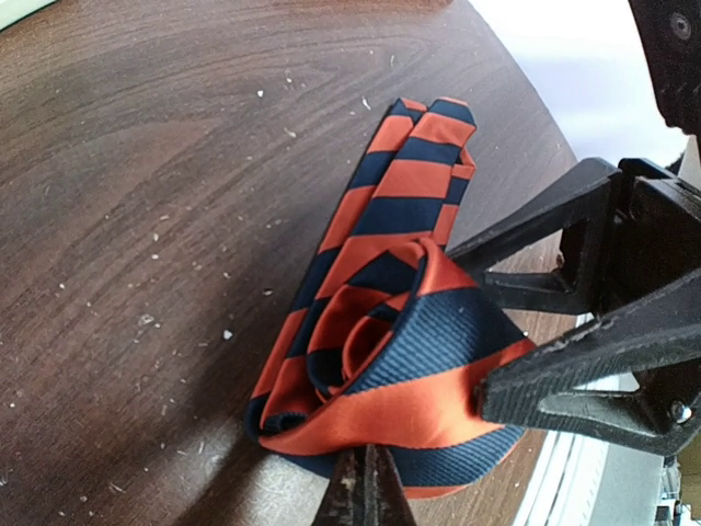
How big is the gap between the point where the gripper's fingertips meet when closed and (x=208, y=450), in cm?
5.0

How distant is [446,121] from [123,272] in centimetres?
20.4

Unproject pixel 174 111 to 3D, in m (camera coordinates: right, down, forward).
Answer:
(-0.074, -0.064, 0.124)

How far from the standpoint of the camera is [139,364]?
9.7 centimetres

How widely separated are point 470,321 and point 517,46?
0.533 m

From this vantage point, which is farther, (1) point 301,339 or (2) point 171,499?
(1) point 301,339

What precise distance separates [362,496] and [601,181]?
0.406 ft

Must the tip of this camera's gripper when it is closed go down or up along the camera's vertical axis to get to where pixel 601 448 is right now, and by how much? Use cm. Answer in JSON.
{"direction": "down", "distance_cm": 11.5}

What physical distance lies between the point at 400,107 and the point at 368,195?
0.078m

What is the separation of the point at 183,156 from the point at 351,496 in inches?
4.89

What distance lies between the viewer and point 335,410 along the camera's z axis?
0.078 meters

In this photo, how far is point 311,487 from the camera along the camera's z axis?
0.118 m

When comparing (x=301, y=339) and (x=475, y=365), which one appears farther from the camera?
(x=301, y=339)

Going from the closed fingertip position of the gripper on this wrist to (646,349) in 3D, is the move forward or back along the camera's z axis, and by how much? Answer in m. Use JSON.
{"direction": "back", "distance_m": 0.029}

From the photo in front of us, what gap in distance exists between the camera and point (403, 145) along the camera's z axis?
0.191 m

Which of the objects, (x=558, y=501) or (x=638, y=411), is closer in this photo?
(x=638, y=411)

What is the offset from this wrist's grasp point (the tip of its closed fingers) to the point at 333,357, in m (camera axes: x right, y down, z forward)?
(-0.010, -0.025, 0.024)

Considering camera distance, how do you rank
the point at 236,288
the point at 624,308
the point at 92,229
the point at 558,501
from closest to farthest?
1. the point at 624,308
2. the point at 92,229
3. the point at 236,288
4. the point at 558,501

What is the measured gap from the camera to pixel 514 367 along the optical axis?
0.077 metres

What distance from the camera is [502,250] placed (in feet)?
0.390

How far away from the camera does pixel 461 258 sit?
0.120m

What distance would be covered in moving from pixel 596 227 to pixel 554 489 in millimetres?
206

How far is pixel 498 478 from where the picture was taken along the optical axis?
17.9cm

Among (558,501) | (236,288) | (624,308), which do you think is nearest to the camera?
(624,308)

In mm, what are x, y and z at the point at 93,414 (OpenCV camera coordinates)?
(-79, 41, 83)

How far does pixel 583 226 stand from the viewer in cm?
12.0

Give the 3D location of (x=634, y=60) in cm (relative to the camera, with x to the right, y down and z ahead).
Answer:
(40.0, -31.1, 37.3)
